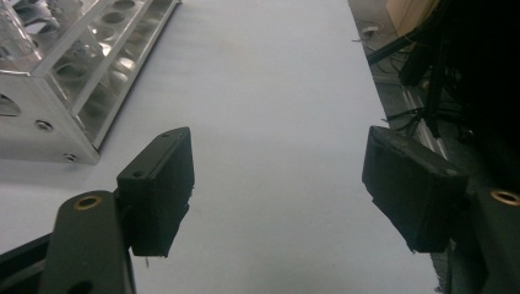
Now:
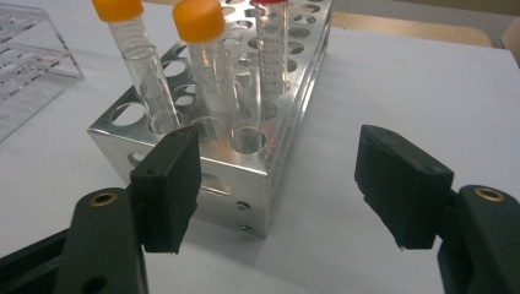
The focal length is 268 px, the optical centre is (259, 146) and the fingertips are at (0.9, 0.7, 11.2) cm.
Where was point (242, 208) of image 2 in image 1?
[44, 129]
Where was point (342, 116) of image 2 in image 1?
[190, 55]
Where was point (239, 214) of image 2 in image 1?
[51, 139]
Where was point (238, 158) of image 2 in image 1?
out of view
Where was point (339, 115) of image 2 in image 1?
[186, 54]
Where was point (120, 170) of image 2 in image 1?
out of view
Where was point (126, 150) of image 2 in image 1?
out of view
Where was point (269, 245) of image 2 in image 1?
[99, 169]
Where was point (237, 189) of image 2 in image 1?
[18, 102]
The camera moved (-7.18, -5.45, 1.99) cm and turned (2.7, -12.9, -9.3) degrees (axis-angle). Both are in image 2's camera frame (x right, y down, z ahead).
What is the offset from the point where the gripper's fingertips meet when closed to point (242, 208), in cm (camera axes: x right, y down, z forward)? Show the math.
Match in image 1: (44, 129)
Lens distortion: small
With the camera's turn undone = (44, 129) rotated by (-2.7, 12.9, 9.3) degrees = (133, 118)
Parallax in x = 133 − 242 = -109 px
Pixels from centre = 133 − 259 = -126 px
Depth = (focal length × move right − pixels from centre × move ahead) / parallax = (268 × (-7.18) − (-126) × 1.99) / (-109) = (-1924.24 − (-250.74)) / (-109) = -1673.5 / (-109) = 15.4 cm
Right of the camera = (x − centre x) × depth / focal length = (242 − 259) × 15.4 / 268 = -1.0 cm
Down from the camera = (y − centre y) × depth / focal length = (208 − 146) × 15.4 / 268 = 3.6 cm
From the fingertips = (right, down, depth) − fingertips = (-1.0, 3.6, 15.4) − (0.9, 0.7, 11.2) = (-1.9, 2.9, 4.2) cm
Is that point where the fingertips would close? no
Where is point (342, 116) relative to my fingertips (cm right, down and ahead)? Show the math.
Match in image 1: (190, 55)
Lens distortion: small
With the camera's turn undone = (190, 55) rotated by (-2.7, 12.9, 9.3) degrees = (266, 66)
Parallax in x = 266 − 342 = -76 px
Pixels from centre = 266 − 259 = 7 px
Depth = (focal length × move right − pixels from centre × move ahead) / parallax = (268 × (-7.18) − 7 × 1.99) / (-76) = (-1924.24 − 13.93) / (-76) = -1938.17 / (-76) = 25.5 cm
Right of the camera = (x − centre x) × depth / focal length = (342 − 259) × 25.5 / 268 = 7.9 cm
Down from the camera = (y − centre y) × depth / focal length = (116 − 146) × 25.5 / 268 = -2.9 cm
From the fingertips = (right, down, depth) − fingertips = (7.9, -2.9, 25.5) − (0.9, 0.7, 11.2) = (7.0, -3.6, 14.3) cm
Is that point where the fingertips would close? no
